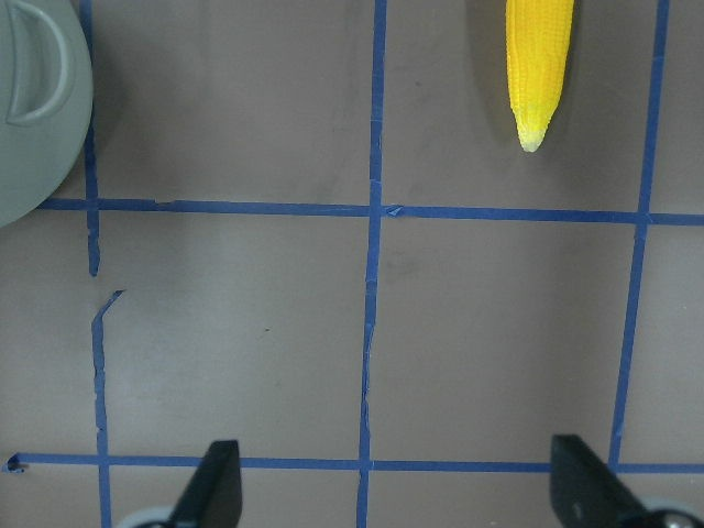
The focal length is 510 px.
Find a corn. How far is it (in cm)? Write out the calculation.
Location: (540, 55)
Edge pixels: (507, 76), (564, 76)
Apparent size = 564 - 507 = 57 px
Physical size: about 4.3 cm
Distance from the camera = focal length * physical size / apparent size = 510 * 4.3 / 57 = 38.5 cm
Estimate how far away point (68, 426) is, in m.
0.470
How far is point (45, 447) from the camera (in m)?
0.473
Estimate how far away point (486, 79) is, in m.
0.430
